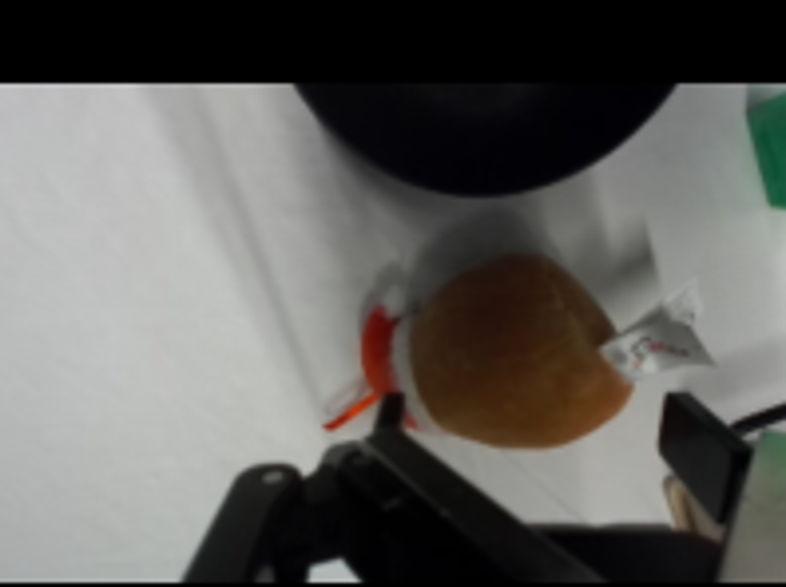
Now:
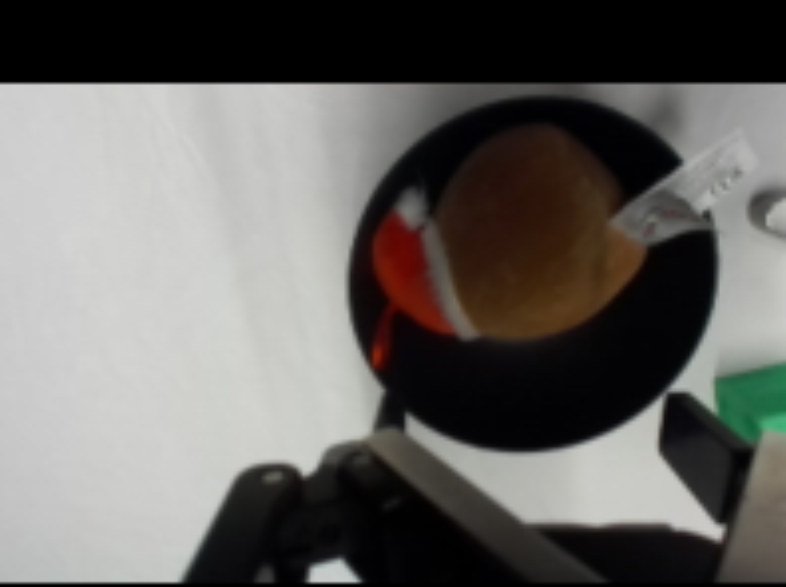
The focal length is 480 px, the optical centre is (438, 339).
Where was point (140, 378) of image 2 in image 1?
[60, 242]
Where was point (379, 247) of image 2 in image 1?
moved
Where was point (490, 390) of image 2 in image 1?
[473, 151]
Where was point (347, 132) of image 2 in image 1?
out of view
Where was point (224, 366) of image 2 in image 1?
[154, 206]
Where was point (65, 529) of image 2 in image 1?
[19, 456]
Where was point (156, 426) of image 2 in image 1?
[93, 302]
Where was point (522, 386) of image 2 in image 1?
[512, 142]
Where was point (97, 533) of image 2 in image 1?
[56, 454]
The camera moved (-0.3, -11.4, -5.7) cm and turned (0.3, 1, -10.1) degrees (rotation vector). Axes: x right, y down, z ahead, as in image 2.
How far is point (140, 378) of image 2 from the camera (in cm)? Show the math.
In image 1: (60, 242)
Lens distortion: small
Without the rotation = (60, 242) rotated by (-0.3, -1, 10.1) degrees = (70, 177)
Shift in y = 177 - 378 = -201 px
Pixels from centre = 177 - 339 = -162 px
Depth = (focal length * move down - pixels from centre * move ahead) / shift = (480 * (-11.4) - (-162) * (-5.7)) / (-201) = (-5472 - 923.4) / (-201) = -6395.4 / (-201) = 31.8 cm
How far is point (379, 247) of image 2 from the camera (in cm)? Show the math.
In image 1: it moved, so can't triangulate
Depth by eye ~ 23.7 cm
